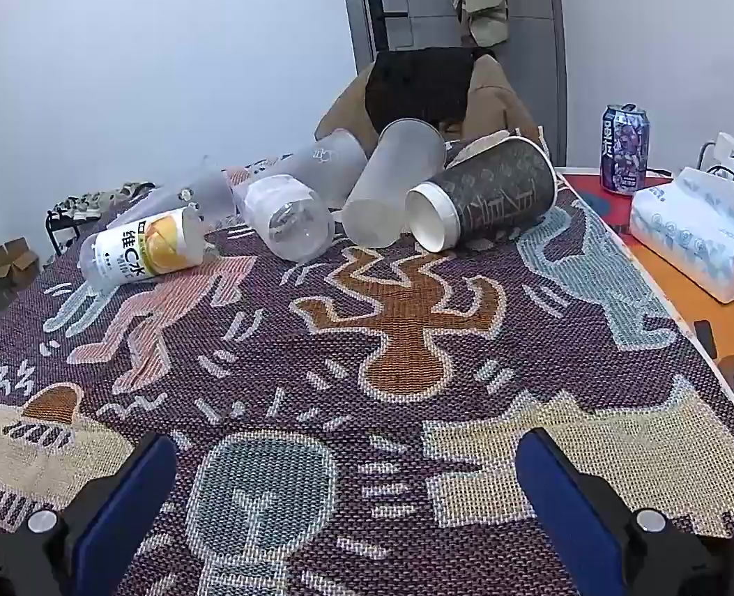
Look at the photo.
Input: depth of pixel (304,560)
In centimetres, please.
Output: approximately 16.9 cm
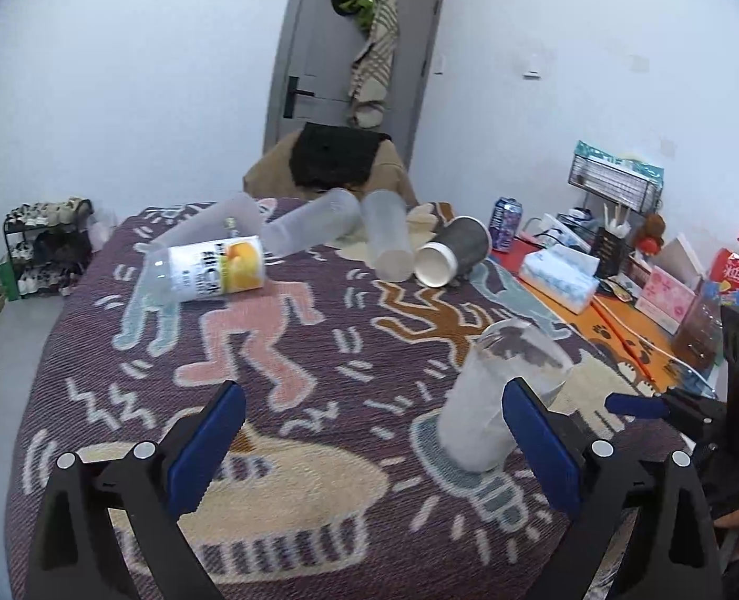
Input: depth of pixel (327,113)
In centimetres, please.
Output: approximately 157.0 cm
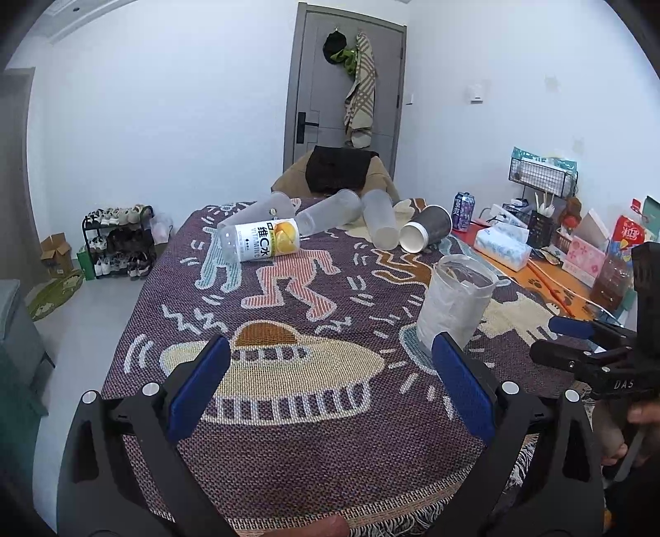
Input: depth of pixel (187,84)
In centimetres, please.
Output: approximately 124.2 cm
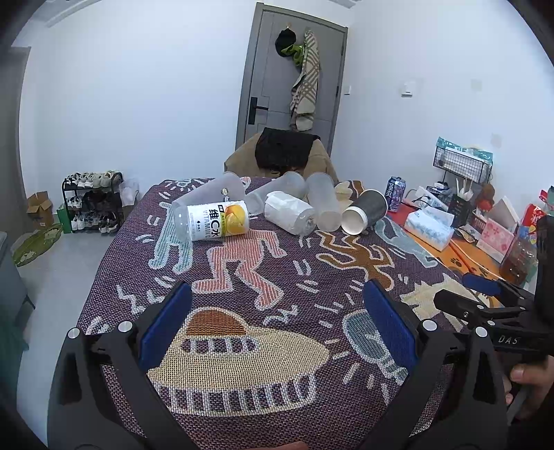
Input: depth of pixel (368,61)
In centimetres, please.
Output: approximately 123.2 cm
